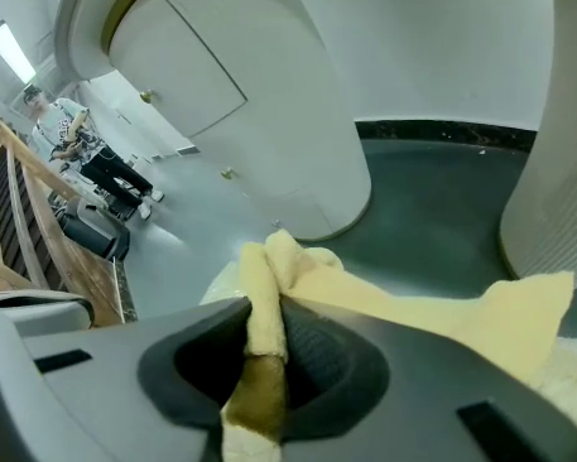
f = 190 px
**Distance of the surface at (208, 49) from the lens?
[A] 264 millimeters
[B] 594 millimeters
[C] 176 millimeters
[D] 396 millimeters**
[C]

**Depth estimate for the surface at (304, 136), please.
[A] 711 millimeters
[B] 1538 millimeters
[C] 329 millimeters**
[C]

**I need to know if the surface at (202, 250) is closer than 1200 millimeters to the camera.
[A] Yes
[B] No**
[A]

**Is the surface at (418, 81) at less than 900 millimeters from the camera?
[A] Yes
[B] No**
[A]

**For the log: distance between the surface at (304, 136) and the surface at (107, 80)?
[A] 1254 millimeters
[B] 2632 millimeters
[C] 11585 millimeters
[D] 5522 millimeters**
[B]

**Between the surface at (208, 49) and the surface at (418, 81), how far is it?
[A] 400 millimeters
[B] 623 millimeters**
[B]

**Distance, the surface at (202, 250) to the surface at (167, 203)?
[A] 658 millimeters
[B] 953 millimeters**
[B]

